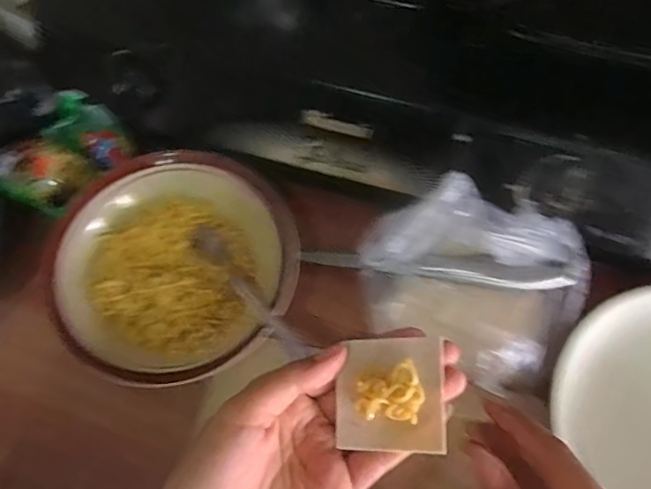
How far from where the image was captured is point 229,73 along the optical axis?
0.60 metres

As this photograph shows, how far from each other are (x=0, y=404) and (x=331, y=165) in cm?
30.7

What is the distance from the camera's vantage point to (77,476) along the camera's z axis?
1.220ft

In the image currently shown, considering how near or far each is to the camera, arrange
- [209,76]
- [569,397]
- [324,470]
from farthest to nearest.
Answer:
[209,76] → [569,397] → [324,470]

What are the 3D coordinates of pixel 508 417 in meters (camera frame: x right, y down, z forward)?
(0.094, 0.089, 0.265)

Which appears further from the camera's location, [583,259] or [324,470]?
[583,259]

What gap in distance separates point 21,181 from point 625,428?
492mm

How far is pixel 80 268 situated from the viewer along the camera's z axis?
382 millimetres

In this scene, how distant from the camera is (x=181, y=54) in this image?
0.55 meters

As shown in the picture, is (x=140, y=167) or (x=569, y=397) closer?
(x=569, y=397)

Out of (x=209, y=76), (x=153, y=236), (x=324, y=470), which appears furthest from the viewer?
(x=209, y=76)

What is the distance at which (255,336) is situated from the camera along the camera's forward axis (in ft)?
1.17

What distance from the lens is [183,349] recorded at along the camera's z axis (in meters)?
0.37

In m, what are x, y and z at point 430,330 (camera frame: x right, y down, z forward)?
(0.077, 0.063, 0.376)

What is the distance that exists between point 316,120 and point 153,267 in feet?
0.54

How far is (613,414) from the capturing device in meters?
0.38

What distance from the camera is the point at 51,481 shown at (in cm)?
37.1

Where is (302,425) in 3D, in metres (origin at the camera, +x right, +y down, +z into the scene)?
(-0.011, 0.083, 0.235)

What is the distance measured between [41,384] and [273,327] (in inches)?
7.21

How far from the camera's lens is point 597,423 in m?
0.38

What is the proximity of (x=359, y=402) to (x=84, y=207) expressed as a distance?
0.896 ft

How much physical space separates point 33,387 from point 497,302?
350 millimetres
